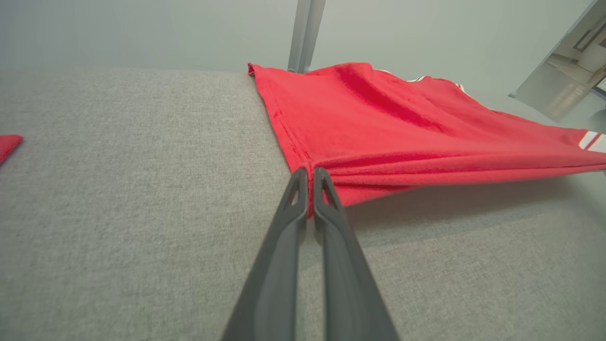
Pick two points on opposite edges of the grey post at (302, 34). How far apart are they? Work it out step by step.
Actual size ≈ 6.8 cm
Edges: (292, 33), (317, 37)
Size in the image = sqrt((317 - 292)^2 + (37 - 33)^2) = 25 px
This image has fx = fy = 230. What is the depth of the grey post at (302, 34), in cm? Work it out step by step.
Depth = focal length * actual size / size in the image = 230 * 6.8 / 25 = 62.6 cm
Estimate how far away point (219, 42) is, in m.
0.54
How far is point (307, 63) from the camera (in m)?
0.65
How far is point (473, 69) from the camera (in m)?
0.82
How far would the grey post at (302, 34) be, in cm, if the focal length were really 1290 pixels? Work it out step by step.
Depth = focal length * actual size / size in the image = 1290 * 6.8 / 25 = 350.9 cm
